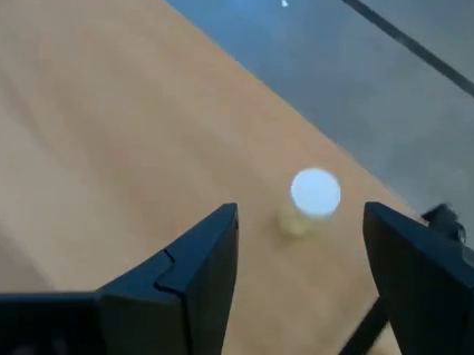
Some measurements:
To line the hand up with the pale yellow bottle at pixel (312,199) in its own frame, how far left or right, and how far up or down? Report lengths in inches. right 0.4; down 1.2
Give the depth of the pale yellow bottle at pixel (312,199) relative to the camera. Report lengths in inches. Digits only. 7.4
